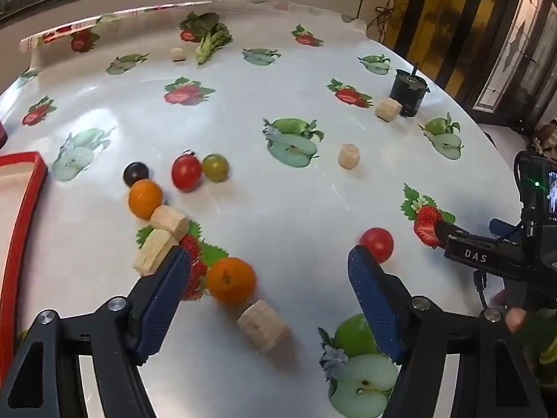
<question>If the red tomato at (377, 240) were exchanged with the green tomato at (215, 167), would the red tomato at (377, 240) have to travel leftward in the camera's view?</question>
<answer>yes</answer>
<question>If the red tomato at (377, 240) were pushed straight toward the green tomato at (215, 167), which way would it move from the camera's view, right or left?</question>
<answer>left</answer>
<question>A scan reads the image's pixels row by row starting from the top. Which does it reach first, the green tomato at (215, 167) or the red tomato at (377, 240)?</question>
<answer>the green tomato</answer>
